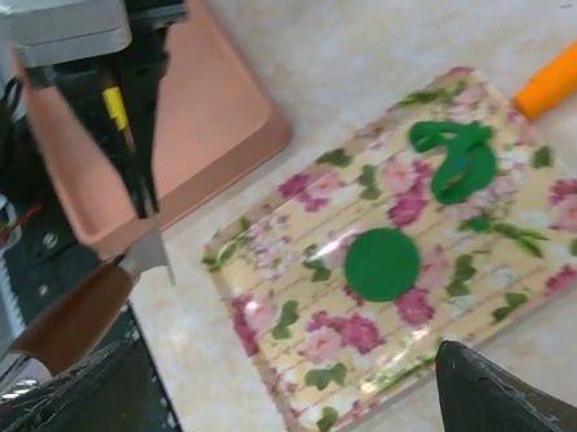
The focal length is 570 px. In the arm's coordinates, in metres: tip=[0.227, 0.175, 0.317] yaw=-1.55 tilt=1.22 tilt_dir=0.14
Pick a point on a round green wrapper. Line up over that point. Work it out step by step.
Round green wrapper: at (384, 255)
Where the gripper would land: (419, 430)
Offset right in the picture ≈ -0.018 m
Offset up in the picture ≈ 0.141 m
Picture right, in the arm's axes = (cos(yaw), sin(yaw)) = (cos(-1.55), sin(-1.55)) = (0.021, -1.000)
Picture up, in the arm's axes = (-sin(yaw), cos(yaw)) = (1.000, 0.021)
Move = offset right * picture right + offset up * picture up = -0.018 * (0.021, -1.000) + 0.141 * (1.000, 0.021) = (0.141, 0.021) m
New position = tip + move = (0.227, 0.175) + (0.141, 0.021) = (0.368, 0.196) m
Distance to move = sqrt(0.141^2 + 0.021^2) = 0.143 m
Already lined up (within 0.02 m)? 0.143 >= 0.02, so no
